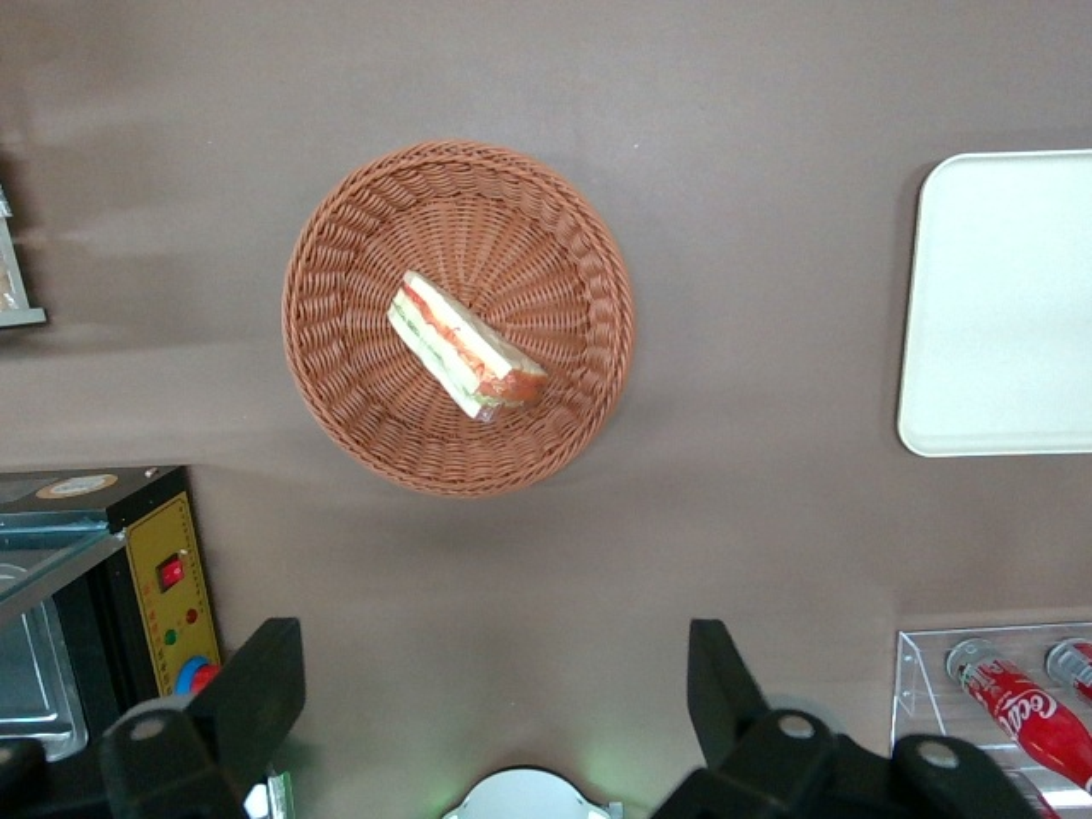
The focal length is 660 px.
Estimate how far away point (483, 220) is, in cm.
56.9
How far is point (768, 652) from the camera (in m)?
0.675
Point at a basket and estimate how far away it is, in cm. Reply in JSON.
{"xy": [342, 393], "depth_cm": 59.2}
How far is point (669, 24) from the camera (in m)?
0.539
